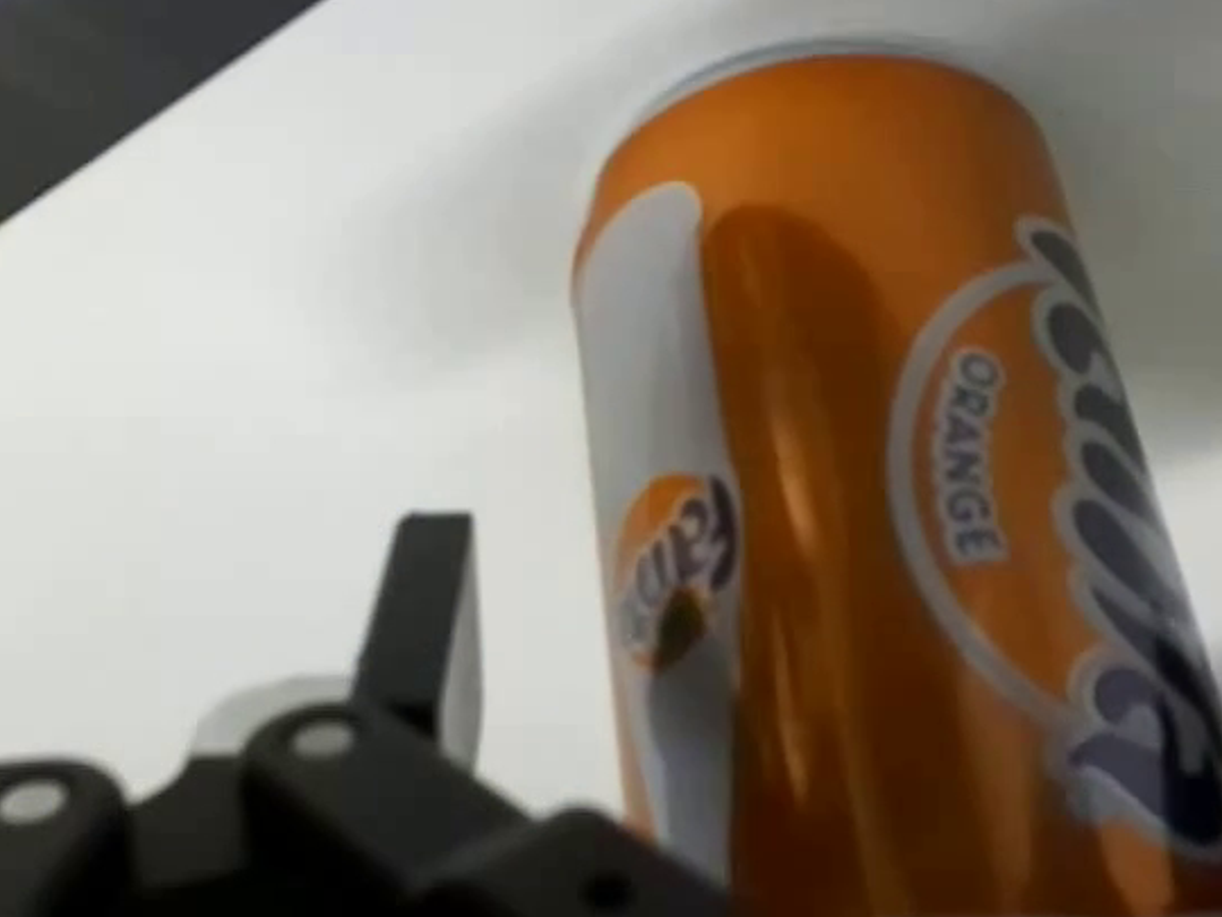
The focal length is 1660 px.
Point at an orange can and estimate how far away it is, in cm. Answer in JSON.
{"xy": [922, 730], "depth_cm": 13.7}
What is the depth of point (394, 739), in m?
0.117
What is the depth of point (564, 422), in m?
0.234
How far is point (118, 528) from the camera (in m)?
0.248
